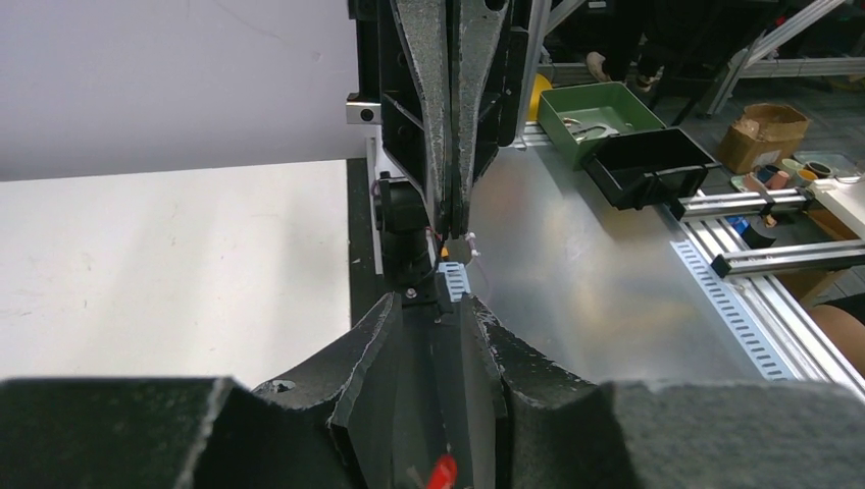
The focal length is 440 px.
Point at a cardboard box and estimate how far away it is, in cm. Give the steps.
Pixel: (764, 137)
Edges: (734, 172), (789, 107)
Apparent size = sqrt((789 - 734)^2 + (172 - 107)^2) = 85 px
Real size: about 49.5 cm
Distance = focal length * real size / apparent size = 440 * 49.5 / 85 = 256.2 cm
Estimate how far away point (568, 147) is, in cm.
83.4
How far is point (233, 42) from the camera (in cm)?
70.3
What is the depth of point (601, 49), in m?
2.518
